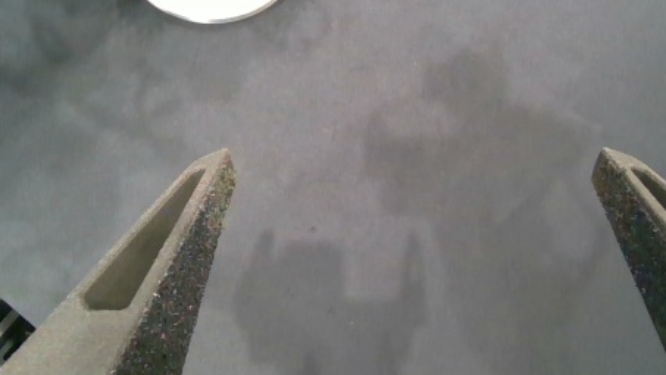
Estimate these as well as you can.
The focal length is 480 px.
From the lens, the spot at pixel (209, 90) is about 345mm away.
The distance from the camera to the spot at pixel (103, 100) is 343mm.
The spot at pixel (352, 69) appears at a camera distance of 350mm.
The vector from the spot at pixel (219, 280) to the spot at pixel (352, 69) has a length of 176mm.
